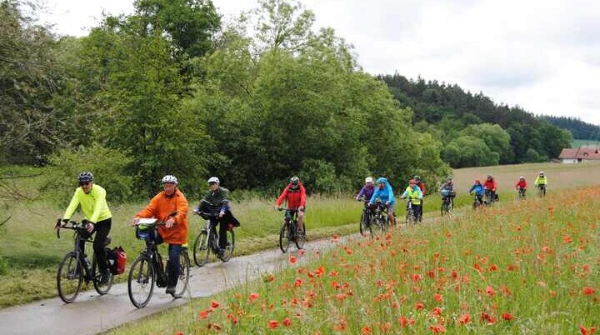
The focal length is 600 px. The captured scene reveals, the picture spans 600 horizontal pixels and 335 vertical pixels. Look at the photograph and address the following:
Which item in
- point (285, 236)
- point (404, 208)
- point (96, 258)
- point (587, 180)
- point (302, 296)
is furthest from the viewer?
point (587, 180)

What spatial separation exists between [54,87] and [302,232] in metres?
7.68

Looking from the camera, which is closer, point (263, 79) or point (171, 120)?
point (171, 120)

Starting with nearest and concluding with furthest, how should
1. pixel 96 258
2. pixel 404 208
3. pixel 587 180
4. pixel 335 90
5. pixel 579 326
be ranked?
pixel 579 326 < pixel 96 258 < pixel 404 208 < pixel 335 90 < pixel 587 180

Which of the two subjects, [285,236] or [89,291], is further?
[285,236]

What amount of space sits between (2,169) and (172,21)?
36.0m

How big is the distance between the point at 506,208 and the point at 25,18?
10914 mm

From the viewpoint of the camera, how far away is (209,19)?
48.0 meters

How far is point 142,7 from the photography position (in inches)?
1829

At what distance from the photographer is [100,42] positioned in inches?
1670

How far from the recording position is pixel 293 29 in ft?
152

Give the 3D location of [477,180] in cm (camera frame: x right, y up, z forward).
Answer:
(814, -59, 2762)

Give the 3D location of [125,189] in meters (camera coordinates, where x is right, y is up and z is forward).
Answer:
(-6.19, -0.78, 21.39)

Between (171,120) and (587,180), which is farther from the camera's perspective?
(587,180)

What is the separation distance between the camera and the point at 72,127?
11828 millimetres

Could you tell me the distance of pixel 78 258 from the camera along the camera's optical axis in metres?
9.81

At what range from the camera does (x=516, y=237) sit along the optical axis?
27.4 ft

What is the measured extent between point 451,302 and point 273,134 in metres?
28.6

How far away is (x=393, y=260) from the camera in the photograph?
287 inches

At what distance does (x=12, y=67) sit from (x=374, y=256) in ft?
25.3

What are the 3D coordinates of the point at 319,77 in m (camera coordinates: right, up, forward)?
(1.11, 5.13, 34.25)

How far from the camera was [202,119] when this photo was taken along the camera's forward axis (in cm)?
3312

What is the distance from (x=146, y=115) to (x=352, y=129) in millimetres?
15966
